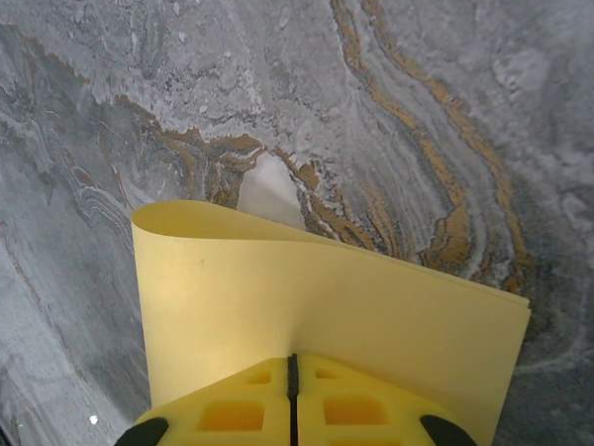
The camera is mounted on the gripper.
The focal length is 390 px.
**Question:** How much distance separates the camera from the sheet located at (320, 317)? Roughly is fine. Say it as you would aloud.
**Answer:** nine centimetres

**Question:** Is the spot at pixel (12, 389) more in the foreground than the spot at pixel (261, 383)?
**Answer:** no

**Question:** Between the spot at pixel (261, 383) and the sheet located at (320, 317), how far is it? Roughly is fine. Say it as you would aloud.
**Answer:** two centimetres

